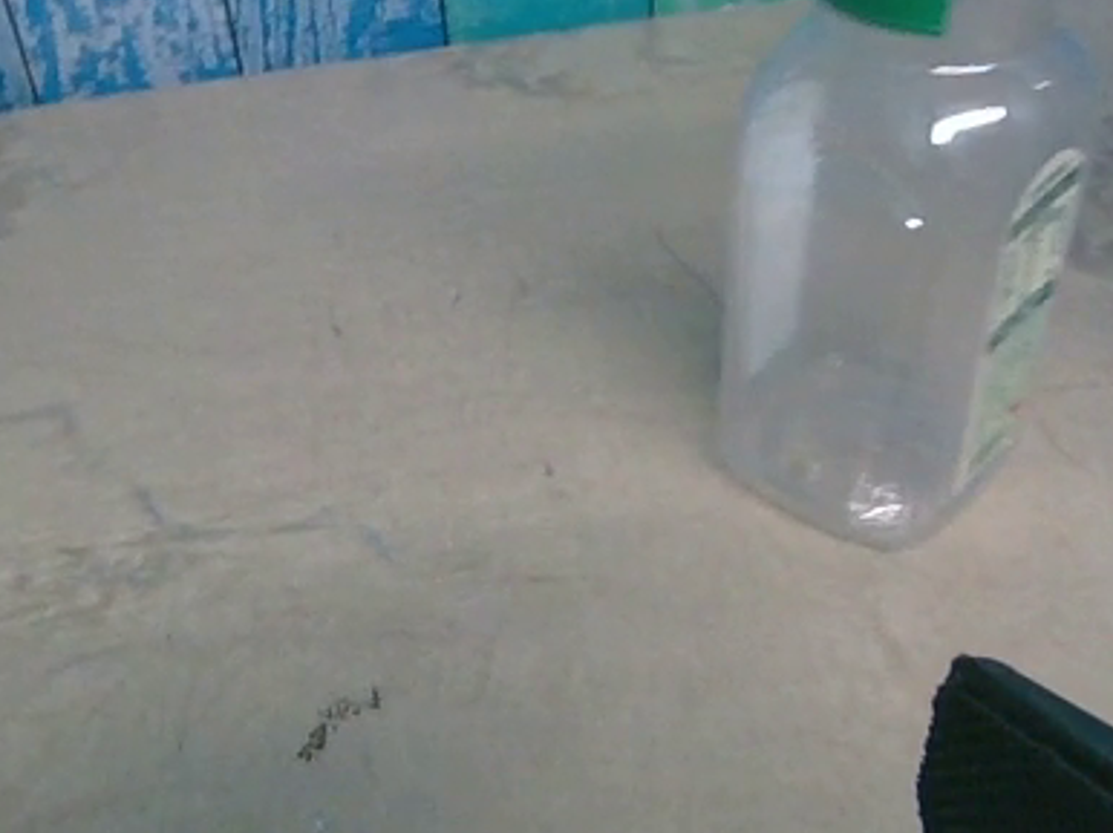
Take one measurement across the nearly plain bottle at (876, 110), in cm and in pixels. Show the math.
Real span ≈ 6.2 cm
Endpoints: (747, 96), (1088, 134)
Span in pixels = √((1088 - 747)² + (134 - 96)²) = 343 px
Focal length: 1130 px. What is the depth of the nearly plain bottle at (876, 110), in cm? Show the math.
Depth = focal length × real span / span in pixels = 1130 × 6.2 / 343 = 20.4 cm
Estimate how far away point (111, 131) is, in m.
0.472
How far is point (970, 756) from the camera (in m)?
0.088
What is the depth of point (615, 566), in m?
0.256
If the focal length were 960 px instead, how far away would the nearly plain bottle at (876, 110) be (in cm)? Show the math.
Depth = focal length × real span / span in pixels = 960 × 6.2 / 343 = 17.4 cm
